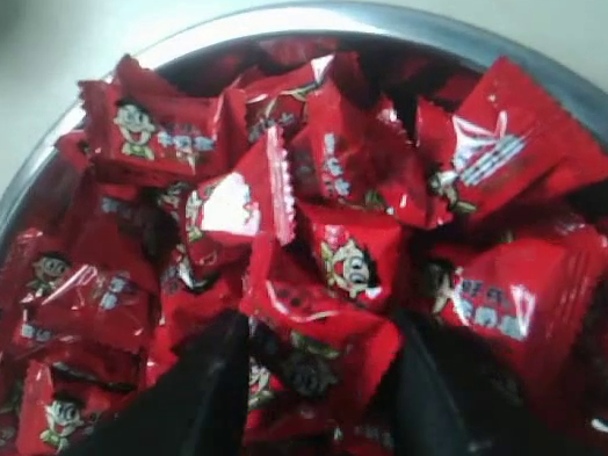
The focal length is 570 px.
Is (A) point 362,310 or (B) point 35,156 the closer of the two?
(A) point 362,310

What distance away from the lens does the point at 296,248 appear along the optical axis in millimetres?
122

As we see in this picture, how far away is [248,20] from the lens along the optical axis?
0.147 meters

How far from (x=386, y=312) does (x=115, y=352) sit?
0.316 feet

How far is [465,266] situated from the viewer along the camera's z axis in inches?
4.73

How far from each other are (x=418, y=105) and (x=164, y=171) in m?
0.066

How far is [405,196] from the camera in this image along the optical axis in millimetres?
117

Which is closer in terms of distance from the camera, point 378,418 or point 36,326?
point 378,418

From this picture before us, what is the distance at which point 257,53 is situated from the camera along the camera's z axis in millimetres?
151

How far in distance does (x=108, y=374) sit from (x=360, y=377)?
0.324 ft

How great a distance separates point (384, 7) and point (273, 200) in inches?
1.99

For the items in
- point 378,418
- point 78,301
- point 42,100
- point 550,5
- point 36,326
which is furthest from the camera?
point 42,100

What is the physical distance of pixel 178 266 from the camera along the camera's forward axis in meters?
0.155

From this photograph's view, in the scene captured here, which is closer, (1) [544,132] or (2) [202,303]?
(1) [544,132]

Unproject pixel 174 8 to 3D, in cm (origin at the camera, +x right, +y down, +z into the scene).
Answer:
(-4.7, -8.0, 20.8)

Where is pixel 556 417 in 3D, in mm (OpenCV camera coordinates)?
(50, 37, 114)

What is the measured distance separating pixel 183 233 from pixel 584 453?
109 millimetres

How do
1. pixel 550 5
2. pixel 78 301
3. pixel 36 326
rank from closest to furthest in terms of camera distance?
pixel 550 5
pixel 78 301
pixel 36 326

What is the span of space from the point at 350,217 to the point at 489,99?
0.118 feet

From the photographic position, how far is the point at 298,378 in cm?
11.2

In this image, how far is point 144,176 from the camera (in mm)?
154

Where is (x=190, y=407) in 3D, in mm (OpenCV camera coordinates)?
(-16, 25, 81)

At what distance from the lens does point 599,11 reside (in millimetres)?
139
